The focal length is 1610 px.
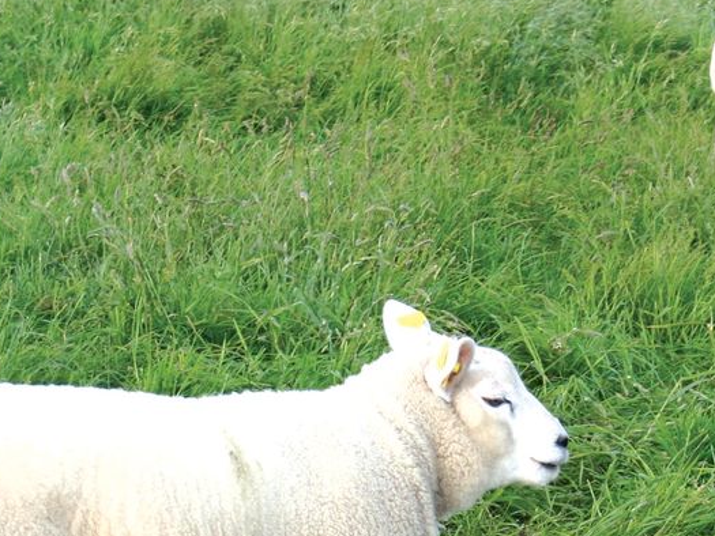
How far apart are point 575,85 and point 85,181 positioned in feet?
10.8

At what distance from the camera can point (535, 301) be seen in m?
6.95

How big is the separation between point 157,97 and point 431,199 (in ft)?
7.58

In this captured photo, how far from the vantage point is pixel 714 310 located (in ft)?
21.8

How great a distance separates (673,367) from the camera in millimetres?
6395

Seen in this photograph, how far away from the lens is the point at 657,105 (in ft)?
31.9

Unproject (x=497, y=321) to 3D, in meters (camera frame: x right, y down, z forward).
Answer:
(0.58, 0.22, 6.68)

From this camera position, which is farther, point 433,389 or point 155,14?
point 155,14

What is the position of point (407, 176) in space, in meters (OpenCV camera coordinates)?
(0.24, -0.43, 7.60)

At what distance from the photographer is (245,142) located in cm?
855

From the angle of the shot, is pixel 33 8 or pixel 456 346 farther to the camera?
pixel 33 8

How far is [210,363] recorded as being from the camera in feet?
21.1

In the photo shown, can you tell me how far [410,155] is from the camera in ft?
26.4

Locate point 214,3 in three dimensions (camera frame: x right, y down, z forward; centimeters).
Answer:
(-87, -162, 1028)

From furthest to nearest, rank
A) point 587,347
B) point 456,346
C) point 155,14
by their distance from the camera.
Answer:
point 155,14
point 587,347
point 456,346

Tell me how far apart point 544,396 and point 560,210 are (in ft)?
5.07

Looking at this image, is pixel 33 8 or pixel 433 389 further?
pixel 33 8

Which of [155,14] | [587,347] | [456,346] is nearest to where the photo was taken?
[456,346]

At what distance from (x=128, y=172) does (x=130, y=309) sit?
1.24m

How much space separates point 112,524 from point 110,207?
408 centimetres

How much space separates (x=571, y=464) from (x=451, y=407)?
6.27 feet

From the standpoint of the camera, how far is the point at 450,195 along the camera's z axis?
7498mm

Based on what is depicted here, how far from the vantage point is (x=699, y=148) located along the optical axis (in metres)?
8.55
